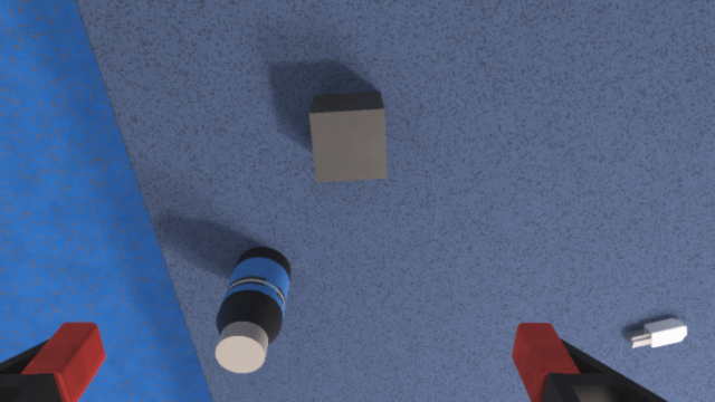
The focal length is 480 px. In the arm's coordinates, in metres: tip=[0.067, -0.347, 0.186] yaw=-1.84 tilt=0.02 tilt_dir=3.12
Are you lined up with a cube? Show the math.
Cube: pixel (349, 136)
Going straight down, the gripper lands at: (330, 136)
Error right in the picture ≈ 0.011 m
Error up in the picture ≈ 0.000 m
Picture right, in the arm's axes = (cos(yaw), sin(yaw)) = (cos(-1.84), sin(-1.84)) = (-0.266, -0.964)
Picture up, in the arm's axes = (-sin(yaw), cos(yaw)) = (0.964, -0.266)
Move = error right × picture right + error up × picture up = 0.011 × (-0.266, -0.964) + 0.000 × (0.964, -0.266) = (-0.003, -0.011) m
Target = tip + move = (0.067, -0.347) + (-0.003, -0.011) = (0.064, -0.358) m
Length of the move = √((-0.003)² + (-0.011)²) = 0.011 m
Lined up (within 0.02 m)? 0.011 < 0.02, so yes
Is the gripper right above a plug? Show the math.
Plug: pixel (658, 333)
Going straight down, the gripper lands at: (330, 136)
Error right in the picture ≈ 0.267 m
Error up in the picture ≈ -0.176 m
Picture right, in the arm's axes = (cos(yaw), sin(yaw)) = (cos(-1.84), sin(-1.84)) = (-0.266, -0.964)
Picture up, in the arm's axes = (-sin(yaw), cos(yaw)) = (0.964, -0.266)
Move = error right × picture right + error up × picture up = 0.267 × (-0.266, -0.964) + (-0.176) × (0.964, -0.266) = (-0.241, -0.211) m
Target = tip + move = (0.067, -0.347) + (-0.241, -0.211) = (-0.174, -0.558) m
Length of the move = √((-0.241)² + (-0.211)²) = 0.320 m
Lined up (within 0.02 m)? 0.320 ≥ 0.02, so no
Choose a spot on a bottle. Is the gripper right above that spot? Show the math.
Bottle: pixel (253, 308)
Going straight down, the gripper lands at: (330, 136)
Error right in the picture ≈ -0.049 m
Error up in the picture ≈ -0.106 m
Picture right, in the arm's axes = (cos(yaw), sin(yaw)) = (cos(-1.84), sin(-1.84)) = (-0.266, -0.964)
Picture up, in the arm's axes = (-sin(yaw), cos(yaw)) = (0.964, -0.266)
Move = error right × picture right + error up × picture up = -0.049 × (-0.266, -0.964) + (-0.106) × (0.964, -0.266) = (-0.089, 0.075) m
Target = tip + move = (0.067, -0.347) + (-0.089, 0.075) = (-0.022, -0.272) m
Length of the move = √((-0.089)² + 0.075²) = 0.116 m
Lined up (within 0.02 m)? 0.116 ≥ 0.02, so no
